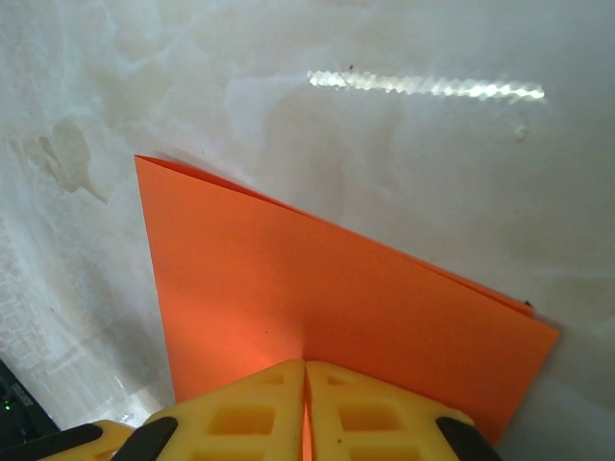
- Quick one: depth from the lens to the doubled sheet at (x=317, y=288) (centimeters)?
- Its depth is about 8.0 centimeters.
